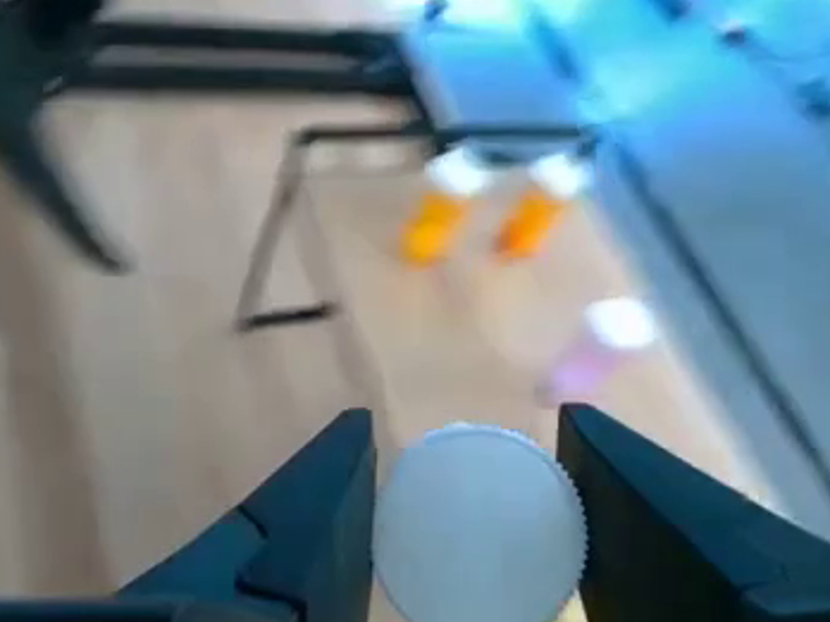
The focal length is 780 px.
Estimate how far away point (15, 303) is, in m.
0.49
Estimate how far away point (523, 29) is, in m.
2.56
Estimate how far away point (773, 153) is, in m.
2.62
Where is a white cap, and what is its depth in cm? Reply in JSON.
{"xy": [478, 546], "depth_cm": 9.1}
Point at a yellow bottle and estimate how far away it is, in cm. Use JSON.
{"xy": [459, 172], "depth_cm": 38.1}
